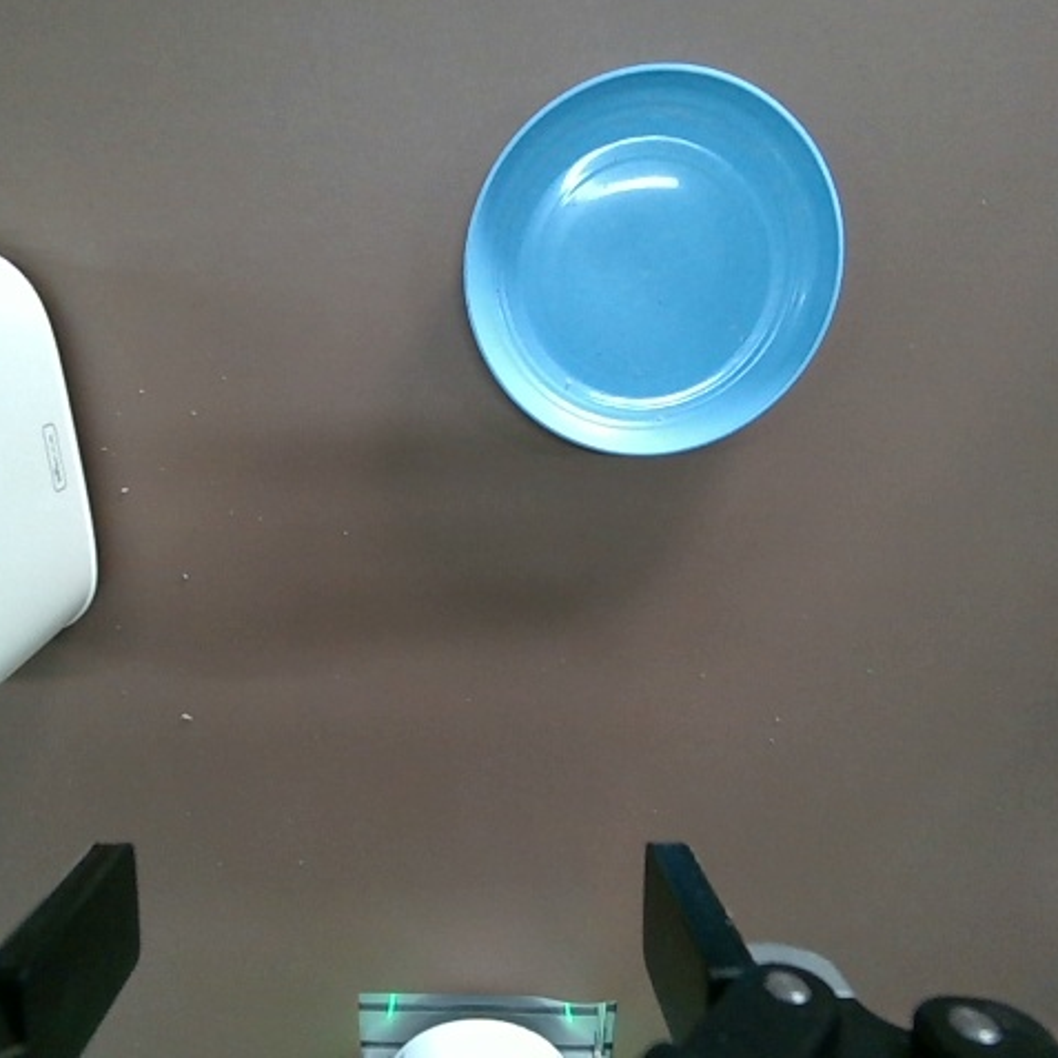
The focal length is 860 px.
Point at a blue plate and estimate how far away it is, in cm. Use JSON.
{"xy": [655, 242], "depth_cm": 46.6}
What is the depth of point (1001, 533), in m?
0.519
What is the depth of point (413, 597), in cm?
54.3
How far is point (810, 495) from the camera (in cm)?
51.5
